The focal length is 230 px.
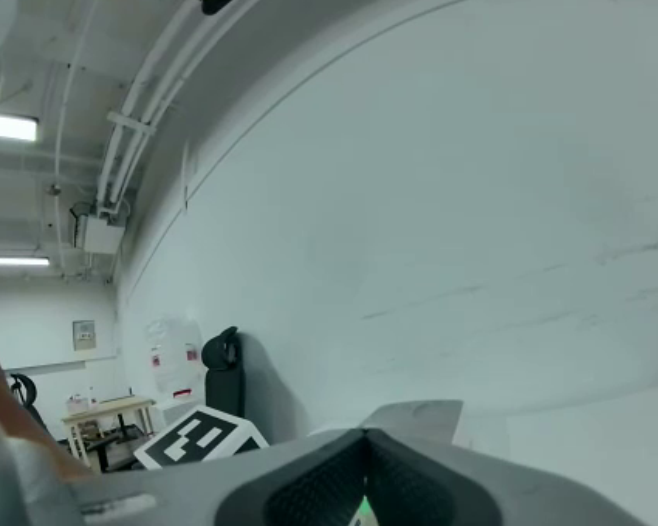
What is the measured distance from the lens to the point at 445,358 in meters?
0.486

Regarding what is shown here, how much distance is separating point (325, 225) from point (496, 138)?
1.812ft

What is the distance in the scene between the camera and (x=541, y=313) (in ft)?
1.223

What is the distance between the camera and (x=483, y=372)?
1.385 feet

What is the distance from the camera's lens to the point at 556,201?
388 millimetres

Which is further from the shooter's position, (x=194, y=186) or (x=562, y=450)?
(x=194, y=186)

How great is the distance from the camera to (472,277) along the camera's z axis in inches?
19.00

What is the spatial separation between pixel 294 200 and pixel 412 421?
2.635ft

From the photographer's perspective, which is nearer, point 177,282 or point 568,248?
point 568,248

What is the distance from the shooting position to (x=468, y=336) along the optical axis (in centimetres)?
46.3

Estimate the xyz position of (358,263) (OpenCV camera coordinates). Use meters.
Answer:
(0.085, 0.001, 0.681)

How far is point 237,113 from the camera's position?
1.381 meters

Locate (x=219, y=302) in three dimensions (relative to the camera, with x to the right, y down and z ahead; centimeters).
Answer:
(-56.2, 18.4, 115.2)

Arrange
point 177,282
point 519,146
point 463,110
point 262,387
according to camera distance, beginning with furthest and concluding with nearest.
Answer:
1. point 177,282
2. point 262,387
3. point 463,110
4. point 519,146

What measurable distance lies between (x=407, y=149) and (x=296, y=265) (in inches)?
20.27

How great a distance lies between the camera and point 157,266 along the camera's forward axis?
1.943 meters

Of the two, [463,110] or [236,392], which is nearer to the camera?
[463,110]

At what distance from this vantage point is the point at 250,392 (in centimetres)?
92.9

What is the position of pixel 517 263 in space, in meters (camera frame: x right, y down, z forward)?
(0.416, -0.016, 0.425)

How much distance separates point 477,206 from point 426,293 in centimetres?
25.1

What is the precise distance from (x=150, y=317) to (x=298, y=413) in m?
2.035

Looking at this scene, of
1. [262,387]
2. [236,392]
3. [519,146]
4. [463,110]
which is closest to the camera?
[519,146]

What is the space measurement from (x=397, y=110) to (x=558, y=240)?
0.600 meters
